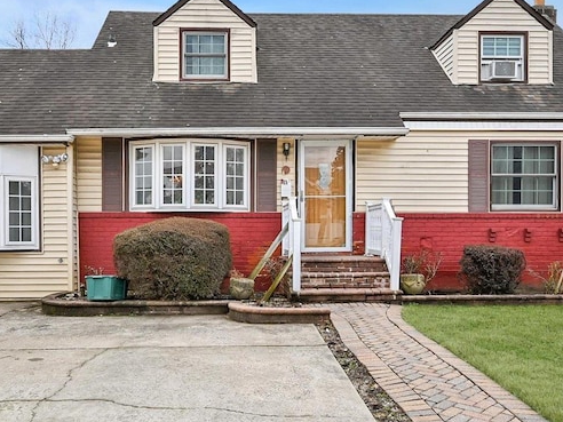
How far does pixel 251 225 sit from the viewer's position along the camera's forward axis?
12.2 meters

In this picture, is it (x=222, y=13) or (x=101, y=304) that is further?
(x=222, y=13)

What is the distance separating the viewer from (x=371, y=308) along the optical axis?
30.4ft

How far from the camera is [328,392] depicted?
4917mm

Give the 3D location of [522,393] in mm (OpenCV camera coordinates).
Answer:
(1899, 1456, 4578)

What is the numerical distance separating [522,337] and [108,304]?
6.47 metres

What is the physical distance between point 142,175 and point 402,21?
8.98 meters

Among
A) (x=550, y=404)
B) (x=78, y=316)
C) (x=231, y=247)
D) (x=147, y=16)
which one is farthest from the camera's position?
(x=147, y=16)

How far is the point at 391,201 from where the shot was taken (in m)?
12.7

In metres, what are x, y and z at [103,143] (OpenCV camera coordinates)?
(-3.77, -1.40, 12.29)

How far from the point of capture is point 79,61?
14.4 meters

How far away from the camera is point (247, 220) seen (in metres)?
12.1

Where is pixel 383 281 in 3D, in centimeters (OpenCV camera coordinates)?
(189, 134, 1083)

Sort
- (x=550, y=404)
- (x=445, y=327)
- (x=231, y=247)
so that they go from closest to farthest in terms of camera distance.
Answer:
(x=550, y=404), (x=445, y=327), (x=231, y=247)

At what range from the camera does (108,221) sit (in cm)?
1213

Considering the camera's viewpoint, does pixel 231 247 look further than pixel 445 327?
Yes

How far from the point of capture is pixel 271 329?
8.04 metres

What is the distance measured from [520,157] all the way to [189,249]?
766 cm

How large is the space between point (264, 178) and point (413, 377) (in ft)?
25.1

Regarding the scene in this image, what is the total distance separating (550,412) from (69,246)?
10.0m

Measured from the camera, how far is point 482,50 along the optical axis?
14.1m

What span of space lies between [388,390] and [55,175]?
9.32m

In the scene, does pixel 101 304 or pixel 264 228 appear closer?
pixel 101 304
